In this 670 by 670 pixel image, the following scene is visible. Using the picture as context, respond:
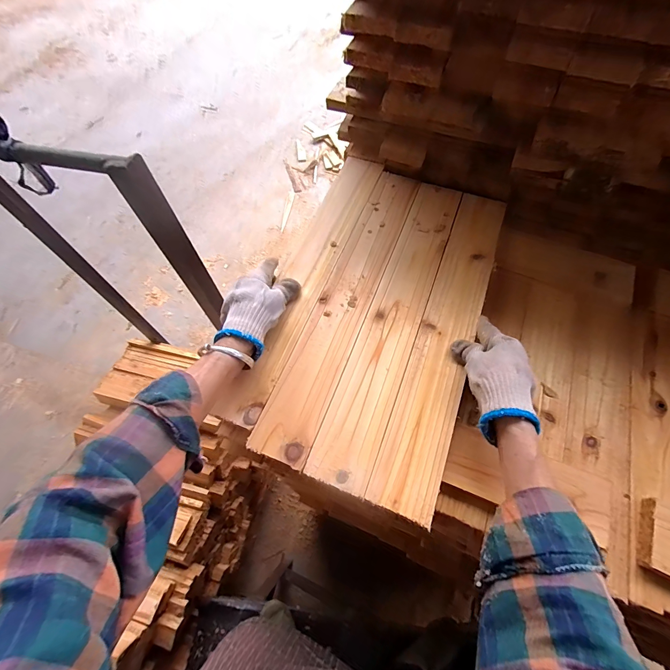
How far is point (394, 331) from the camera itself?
448 millimetres

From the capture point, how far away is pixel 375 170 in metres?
0.603

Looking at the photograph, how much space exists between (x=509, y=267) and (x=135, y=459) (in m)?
0.547

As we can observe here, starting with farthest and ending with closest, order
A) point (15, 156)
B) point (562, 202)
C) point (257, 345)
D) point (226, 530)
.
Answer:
point (226, 530)
point (15, 156)
point (562, 202)
point (257, 345)

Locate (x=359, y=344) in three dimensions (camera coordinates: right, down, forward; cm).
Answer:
(3.2, 1.2, 44.3)

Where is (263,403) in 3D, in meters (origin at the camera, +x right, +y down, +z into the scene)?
(-0.087, 0.083, 0.409)

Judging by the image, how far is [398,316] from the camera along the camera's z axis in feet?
1.507

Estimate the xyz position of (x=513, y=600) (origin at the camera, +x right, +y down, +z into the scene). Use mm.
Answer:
(142, 211, 261)

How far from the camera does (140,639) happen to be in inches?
33.57

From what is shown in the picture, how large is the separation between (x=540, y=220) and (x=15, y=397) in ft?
9.580

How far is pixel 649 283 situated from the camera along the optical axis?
503mm

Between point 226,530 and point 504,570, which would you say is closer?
point 504,570

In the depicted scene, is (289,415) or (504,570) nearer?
(504,570)

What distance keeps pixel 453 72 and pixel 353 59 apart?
0.474 feet

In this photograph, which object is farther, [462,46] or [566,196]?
[566,196]

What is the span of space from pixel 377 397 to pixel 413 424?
0.052 m

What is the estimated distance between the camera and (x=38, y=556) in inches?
8.21

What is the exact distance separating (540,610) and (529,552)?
37 millimetres

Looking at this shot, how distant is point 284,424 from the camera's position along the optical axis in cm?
39.4

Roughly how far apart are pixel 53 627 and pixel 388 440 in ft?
0.966

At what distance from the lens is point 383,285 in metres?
0.485

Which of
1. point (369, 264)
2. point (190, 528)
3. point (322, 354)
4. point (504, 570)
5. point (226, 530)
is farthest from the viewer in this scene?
point (226, 530)

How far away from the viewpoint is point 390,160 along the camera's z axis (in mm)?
597
